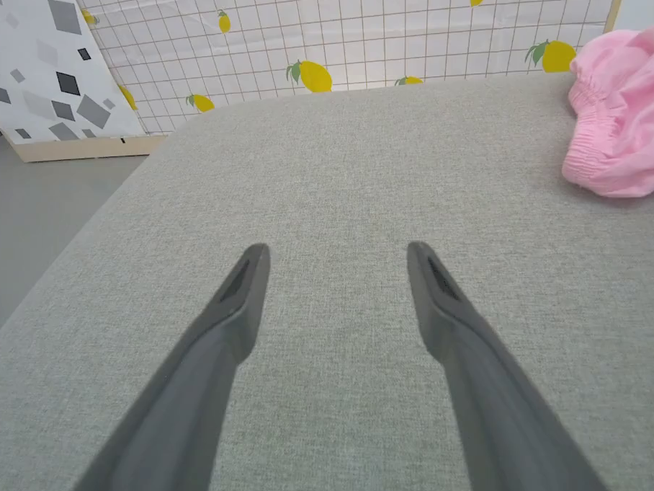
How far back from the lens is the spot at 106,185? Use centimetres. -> 109.2 cm.
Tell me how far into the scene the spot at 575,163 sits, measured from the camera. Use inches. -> 8.4 in.
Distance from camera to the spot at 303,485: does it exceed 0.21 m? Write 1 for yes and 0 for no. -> 0
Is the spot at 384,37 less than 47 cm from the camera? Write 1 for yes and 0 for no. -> 0
